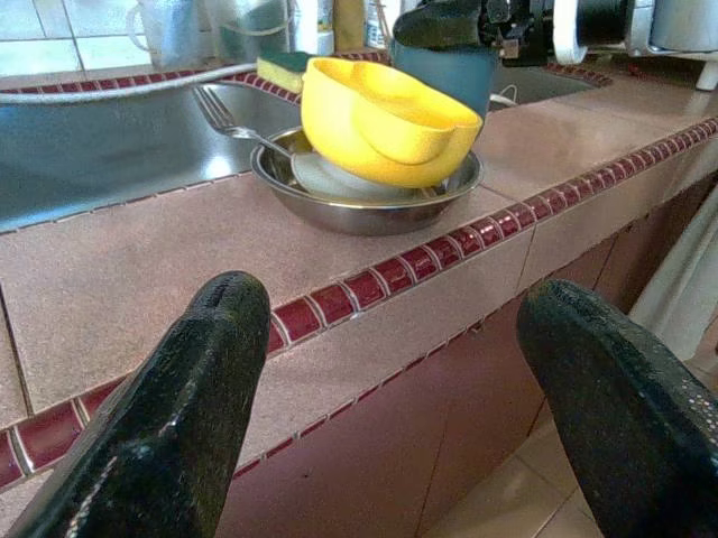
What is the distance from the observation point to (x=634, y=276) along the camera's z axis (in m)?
0.866

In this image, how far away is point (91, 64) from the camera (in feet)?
1.908

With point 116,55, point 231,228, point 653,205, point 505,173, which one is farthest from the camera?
point 116,55

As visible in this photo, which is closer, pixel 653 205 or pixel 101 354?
pixel 101 354

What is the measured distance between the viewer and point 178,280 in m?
0.225

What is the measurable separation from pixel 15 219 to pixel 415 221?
1.632 ft

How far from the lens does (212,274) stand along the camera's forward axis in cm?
23.1

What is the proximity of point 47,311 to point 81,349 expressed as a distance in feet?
0.110

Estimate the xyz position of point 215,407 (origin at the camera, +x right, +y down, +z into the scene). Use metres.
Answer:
(-0.023, 0.022, 0.070)

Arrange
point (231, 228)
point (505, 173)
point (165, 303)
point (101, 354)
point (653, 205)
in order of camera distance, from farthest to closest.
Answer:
point (653, 205) → point (505, 173) → point (231, 228) → point (165, 303) → point (101, 354)

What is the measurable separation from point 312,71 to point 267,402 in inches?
6.98

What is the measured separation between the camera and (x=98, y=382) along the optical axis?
0.563 ft

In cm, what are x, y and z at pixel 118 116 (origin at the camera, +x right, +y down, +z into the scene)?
(-29.6, -18.0, 54.5)

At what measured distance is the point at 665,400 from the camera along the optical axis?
2.45 inches

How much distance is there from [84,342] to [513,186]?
28.8cm

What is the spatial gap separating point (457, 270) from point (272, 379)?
0.125 metres

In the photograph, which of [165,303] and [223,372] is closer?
[223,372]

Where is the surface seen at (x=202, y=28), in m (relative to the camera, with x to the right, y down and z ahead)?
(-0.212, -0.311, 0.593)

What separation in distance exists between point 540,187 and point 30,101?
1.710 ft

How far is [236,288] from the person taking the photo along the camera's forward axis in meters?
0.092

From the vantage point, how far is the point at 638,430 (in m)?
0.065

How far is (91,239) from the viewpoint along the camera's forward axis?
0.823ft

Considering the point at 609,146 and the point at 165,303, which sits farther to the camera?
the point at 609,146
